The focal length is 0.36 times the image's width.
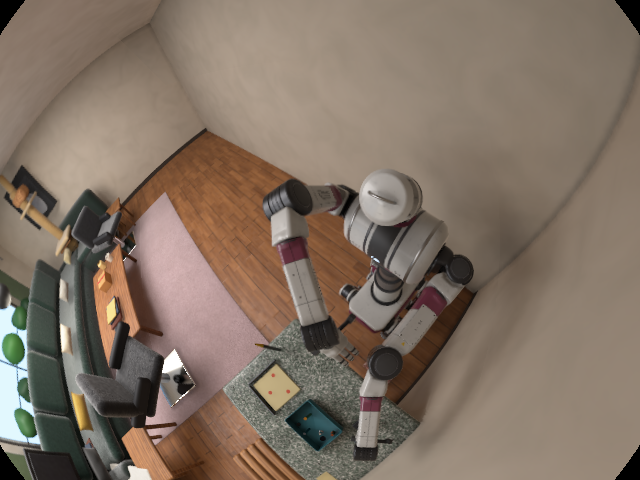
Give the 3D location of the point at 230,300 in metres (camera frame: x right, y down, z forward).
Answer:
(-0.876, 0.592, 2.073)

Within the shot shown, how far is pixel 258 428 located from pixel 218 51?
3112 millimetres

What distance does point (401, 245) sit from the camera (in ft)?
2.05

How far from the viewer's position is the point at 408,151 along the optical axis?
1229 mm

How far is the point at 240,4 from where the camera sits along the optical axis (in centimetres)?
97.6

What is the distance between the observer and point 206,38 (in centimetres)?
156.2

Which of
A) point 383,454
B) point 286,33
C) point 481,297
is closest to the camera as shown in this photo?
point 383,454

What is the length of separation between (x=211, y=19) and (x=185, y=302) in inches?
115.78

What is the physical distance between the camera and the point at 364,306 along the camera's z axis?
4.261 feet

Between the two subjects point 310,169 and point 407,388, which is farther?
point 310,169

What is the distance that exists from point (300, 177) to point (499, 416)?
2.73m

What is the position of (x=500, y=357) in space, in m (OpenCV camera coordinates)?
(0.655, 0.426, 0.570)

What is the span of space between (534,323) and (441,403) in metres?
0.54

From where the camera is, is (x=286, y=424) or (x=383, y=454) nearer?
(x=383, y=454)

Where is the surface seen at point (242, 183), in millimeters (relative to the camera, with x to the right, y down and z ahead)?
(-1065, -776, 2962)

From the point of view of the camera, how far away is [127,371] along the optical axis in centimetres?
126.4

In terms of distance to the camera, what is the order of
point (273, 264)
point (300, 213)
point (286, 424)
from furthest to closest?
point (273, 264), point (286, 424), point (300, 213)

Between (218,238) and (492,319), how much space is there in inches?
106.01

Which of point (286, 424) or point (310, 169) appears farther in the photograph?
point (310, 169)

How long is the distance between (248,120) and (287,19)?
1.69 m

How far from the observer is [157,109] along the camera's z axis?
3167 millimetres

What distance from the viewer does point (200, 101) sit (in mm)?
3195

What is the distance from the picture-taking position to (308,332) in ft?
1.46
